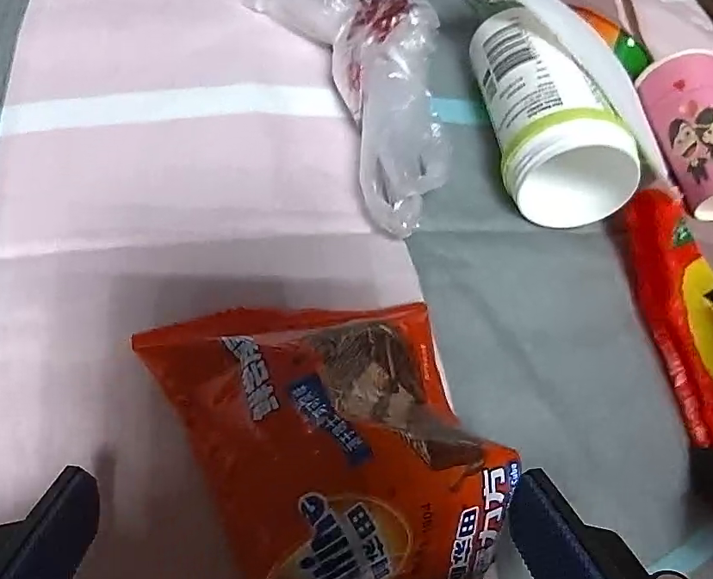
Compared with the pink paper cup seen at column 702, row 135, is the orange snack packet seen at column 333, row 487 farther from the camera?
No
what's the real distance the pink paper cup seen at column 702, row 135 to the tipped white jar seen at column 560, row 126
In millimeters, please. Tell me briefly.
About 147 millimeters, straight-line.
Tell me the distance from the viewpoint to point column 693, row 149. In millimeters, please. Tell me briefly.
248 millimeters or so.
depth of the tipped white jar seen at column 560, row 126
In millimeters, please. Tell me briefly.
About 169 millimeters from the camera.
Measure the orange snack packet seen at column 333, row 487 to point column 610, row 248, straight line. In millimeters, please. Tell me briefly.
Approximately 183 millimeters.
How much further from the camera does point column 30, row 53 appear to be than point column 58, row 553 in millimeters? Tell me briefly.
Around 88 millimeters, I think.
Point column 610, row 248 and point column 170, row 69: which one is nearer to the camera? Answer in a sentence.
I'd say point column 170, row 69.
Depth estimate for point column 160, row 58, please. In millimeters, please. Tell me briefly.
184 millimeters from the camera.
